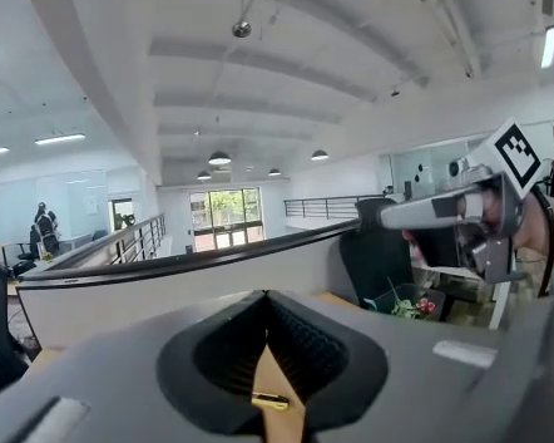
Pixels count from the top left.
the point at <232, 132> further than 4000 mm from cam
yes
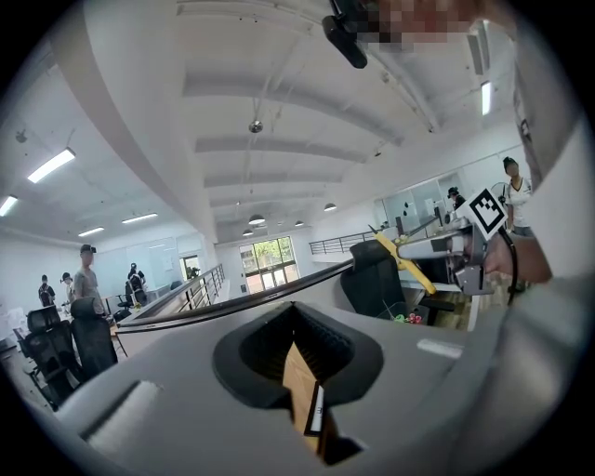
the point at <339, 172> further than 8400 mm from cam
no
